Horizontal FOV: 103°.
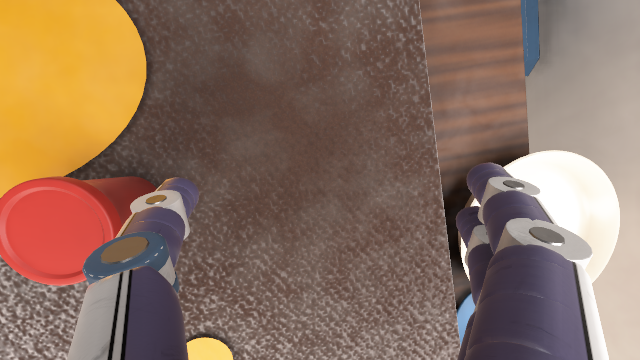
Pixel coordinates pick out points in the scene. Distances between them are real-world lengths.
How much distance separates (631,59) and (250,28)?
0.960 m

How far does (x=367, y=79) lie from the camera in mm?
234

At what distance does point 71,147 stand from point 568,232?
1.048ft

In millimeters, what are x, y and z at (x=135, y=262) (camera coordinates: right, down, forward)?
(-52, 23, 71)

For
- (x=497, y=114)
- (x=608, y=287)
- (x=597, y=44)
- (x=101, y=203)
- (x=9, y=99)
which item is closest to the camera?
(x=101, y=203)

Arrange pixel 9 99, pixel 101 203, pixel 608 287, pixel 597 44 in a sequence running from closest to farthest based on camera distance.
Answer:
pixel 101 203 → pixel 9 99 → pixel 597 44 → pixel 608 287

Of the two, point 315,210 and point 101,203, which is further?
point 315,210

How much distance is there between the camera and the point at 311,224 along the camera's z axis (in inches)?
9.87

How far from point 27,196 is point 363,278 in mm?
263

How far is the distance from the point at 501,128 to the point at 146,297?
1.143 feet

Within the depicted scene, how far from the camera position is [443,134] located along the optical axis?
28.6cm

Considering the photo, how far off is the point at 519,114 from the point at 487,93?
0.047 m

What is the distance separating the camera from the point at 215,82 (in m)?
0.223

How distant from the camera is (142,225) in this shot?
0.289 feet

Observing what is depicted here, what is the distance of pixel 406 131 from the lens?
0.801 ft

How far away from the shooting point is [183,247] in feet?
0.799

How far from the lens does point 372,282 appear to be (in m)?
0.266

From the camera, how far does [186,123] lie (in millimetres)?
226

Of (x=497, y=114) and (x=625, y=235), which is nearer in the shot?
(x=497, y=114)

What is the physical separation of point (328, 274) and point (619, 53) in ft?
3.171

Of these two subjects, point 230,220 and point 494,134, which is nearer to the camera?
point 230,220

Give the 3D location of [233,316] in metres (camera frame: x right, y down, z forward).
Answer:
(-0.088, 0.138, 0.259)

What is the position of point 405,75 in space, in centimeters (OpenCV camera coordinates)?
(7.9, -9.6, 23.6)
